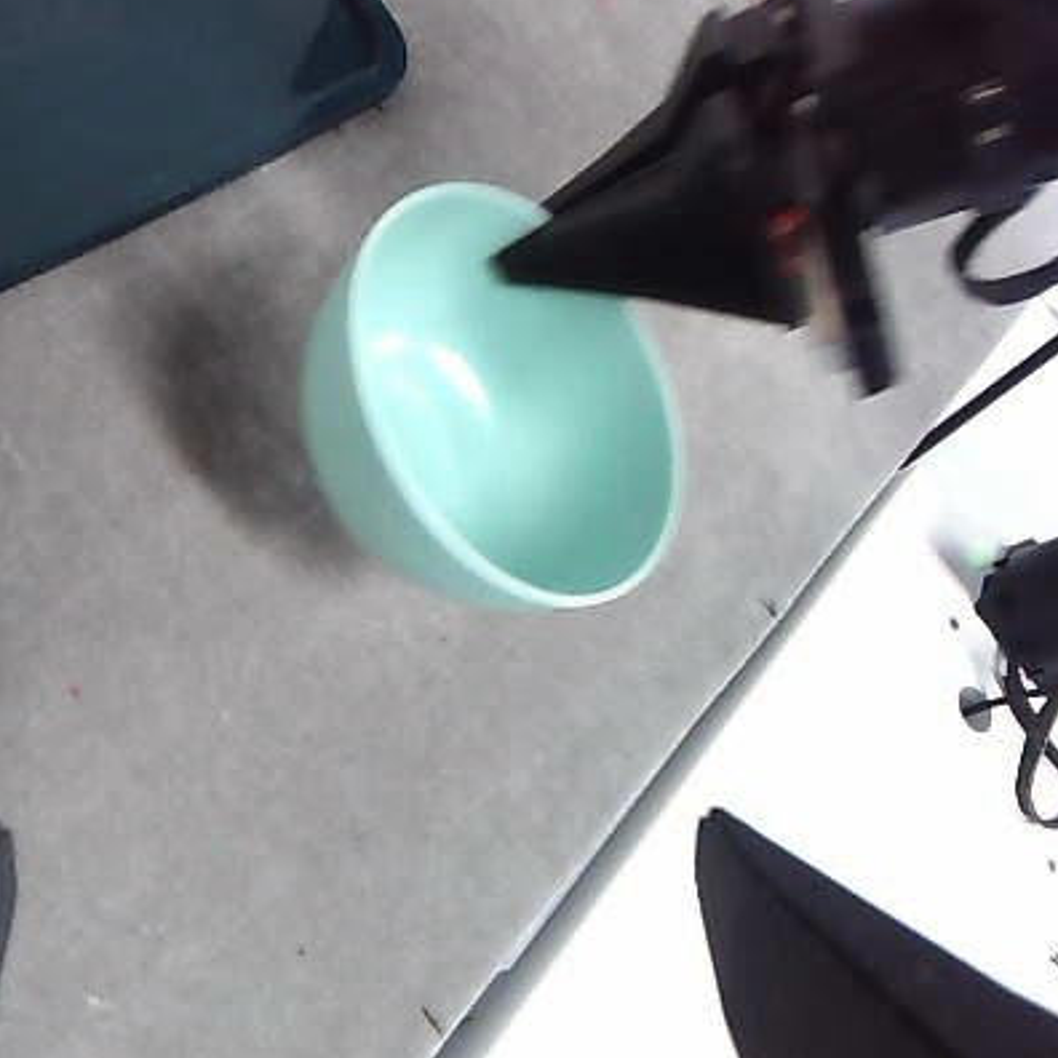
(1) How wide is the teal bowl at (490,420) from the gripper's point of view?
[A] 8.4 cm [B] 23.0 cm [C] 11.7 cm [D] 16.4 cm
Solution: [C] 11.7 cm
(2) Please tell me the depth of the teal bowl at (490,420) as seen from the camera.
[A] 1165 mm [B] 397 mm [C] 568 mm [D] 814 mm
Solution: [B] 397 mm
